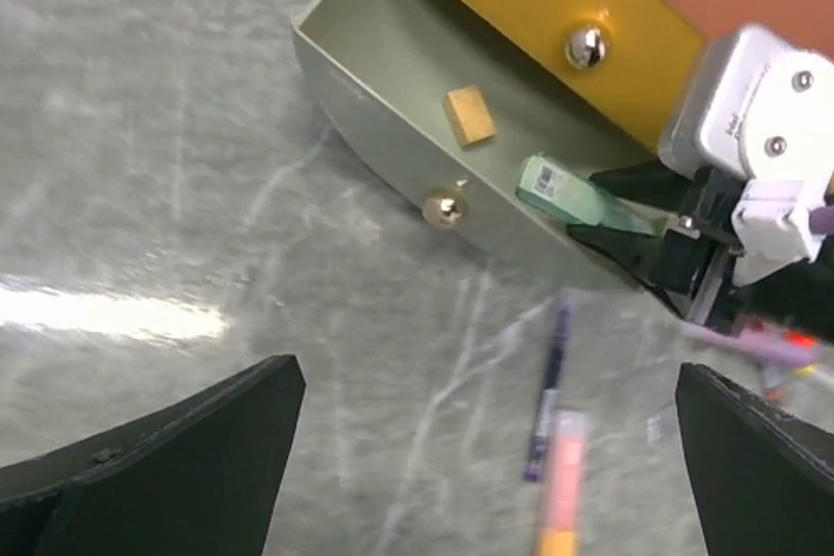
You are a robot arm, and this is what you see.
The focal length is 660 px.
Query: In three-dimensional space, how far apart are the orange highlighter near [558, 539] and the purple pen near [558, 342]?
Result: 12 cm
